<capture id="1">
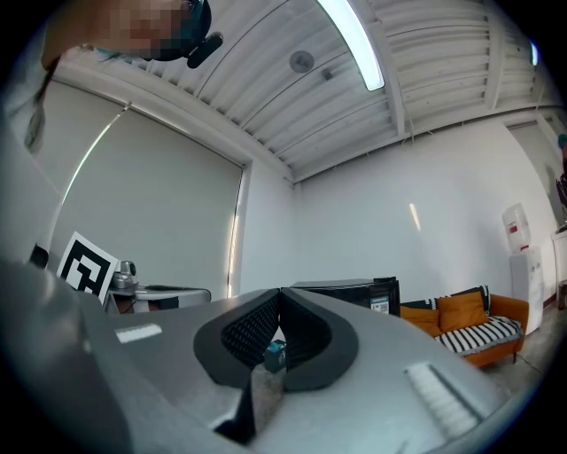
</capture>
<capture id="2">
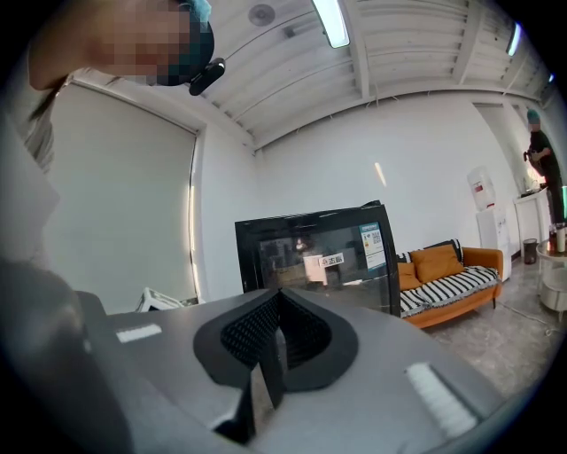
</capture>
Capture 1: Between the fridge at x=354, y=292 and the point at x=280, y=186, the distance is 1.9 m.
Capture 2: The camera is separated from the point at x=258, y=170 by 2.1 m.
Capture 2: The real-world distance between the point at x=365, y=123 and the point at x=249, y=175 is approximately 1.8 m.
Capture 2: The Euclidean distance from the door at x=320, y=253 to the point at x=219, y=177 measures 1.5 m.
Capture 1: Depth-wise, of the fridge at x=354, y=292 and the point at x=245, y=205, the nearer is the fridge at x=354, y=292.
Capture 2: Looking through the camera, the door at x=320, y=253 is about 0.3 m away.
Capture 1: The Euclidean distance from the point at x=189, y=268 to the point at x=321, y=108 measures 2.3 m.
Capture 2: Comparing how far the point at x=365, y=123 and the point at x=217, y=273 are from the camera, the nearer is the point at x=217, y=273.
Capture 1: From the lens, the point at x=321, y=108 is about 1.3 m away.
